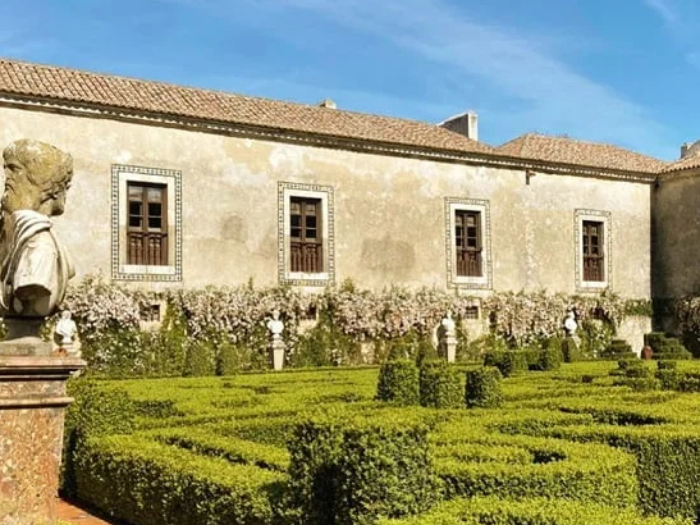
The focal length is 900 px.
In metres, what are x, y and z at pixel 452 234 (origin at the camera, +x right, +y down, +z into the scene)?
(2.60, -0.70, 22.79)

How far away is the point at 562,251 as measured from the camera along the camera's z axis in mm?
24611

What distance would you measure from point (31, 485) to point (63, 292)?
1093 millimetres

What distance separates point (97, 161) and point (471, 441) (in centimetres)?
1324

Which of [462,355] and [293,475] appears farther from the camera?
[462,355]

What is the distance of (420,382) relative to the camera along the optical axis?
11.2m

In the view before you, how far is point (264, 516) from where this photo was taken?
5.24 m

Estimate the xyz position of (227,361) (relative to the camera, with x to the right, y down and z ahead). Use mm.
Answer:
(-2545, 2056, 18787)

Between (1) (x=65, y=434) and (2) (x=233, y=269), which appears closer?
(1) (x=65, y=434)

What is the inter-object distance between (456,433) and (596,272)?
19.1m

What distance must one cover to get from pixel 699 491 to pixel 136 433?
4737mm

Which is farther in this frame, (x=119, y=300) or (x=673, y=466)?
(x=119, y=300)

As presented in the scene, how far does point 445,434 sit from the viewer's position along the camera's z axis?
726 centimetres

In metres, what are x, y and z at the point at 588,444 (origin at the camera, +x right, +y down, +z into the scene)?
(1.72, 1.32, 6.50)

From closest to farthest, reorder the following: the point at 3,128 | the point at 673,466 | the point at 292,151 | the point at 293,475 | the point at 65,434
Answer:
the point at 293,475
the point at 673,466
the point at 65,434
the point at 3,128
the point at 292,151

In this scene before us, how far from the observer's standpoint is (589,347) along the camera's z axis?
80.9 feet

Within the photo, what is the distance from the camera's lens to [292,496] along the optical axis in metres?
5.04

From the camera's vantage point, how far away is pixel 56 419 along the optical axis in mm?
5103

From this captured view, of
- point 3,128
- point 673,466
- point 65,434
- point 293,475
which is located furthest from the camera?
point 3,128

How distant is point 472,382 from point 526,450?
3.87 metres

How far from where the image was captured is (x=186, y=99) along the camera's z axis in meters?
20.3

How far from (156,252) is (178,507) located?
43.8 ft

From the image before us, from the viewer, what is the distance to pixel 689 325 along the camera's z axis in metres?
24.5
